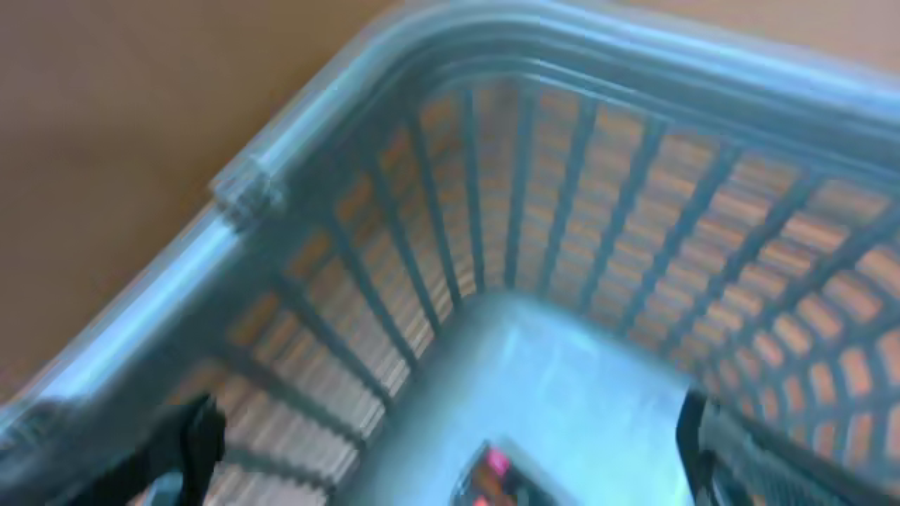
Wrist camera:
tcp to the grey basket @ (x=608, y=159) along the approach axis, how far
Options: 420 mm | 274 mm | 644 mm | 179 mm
179 mm
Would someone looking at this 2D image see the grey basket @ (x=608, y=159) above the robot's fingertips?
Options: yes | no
yes
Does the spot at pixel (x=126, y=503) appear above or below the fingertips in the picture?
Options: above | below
below
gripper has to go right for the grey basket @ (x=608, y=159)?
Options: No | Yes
Yes
